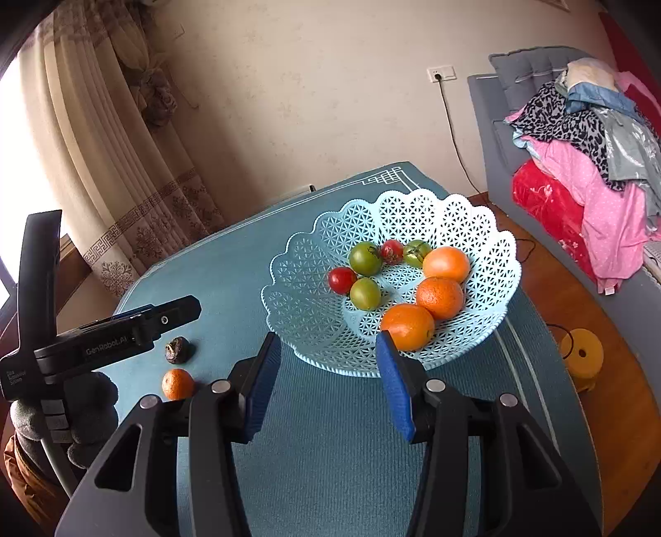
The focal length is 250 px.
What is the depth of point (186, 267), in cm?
50.5
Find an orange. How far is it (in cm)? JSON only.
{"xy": [409, 323], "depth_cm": 16.6}
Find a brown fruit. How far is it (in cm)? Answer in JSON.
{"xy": [177, 385], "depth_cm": 21.2}
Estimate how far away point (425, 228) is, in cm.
25.8
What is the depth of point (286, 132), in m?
1.223
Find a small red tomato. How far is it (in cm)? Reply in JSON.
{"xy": [341, 278], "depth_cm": 24.1}
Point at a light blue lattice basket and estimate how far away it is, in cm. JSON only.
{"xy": [326, 332], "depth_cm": 21.0}
